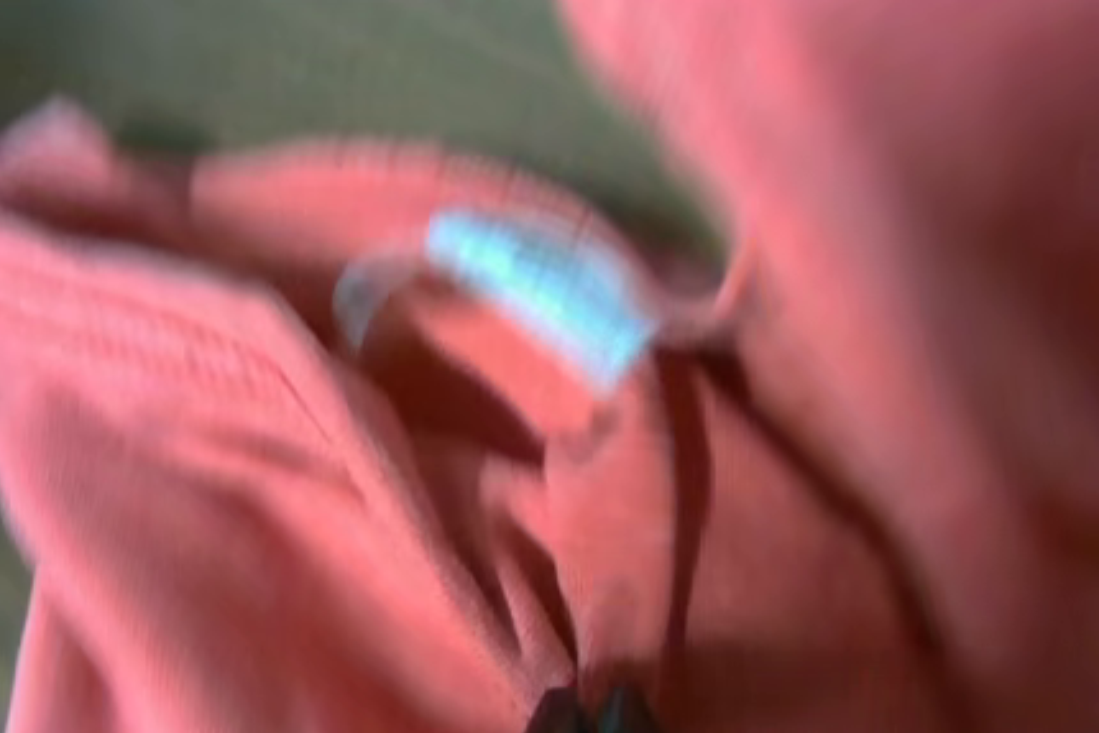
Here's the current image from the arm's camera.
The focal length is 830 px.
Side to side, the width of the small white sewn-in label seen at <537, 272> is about 1.6 centimeters.
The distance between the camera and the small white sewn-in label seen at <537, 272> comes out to 13.1 centimeters.
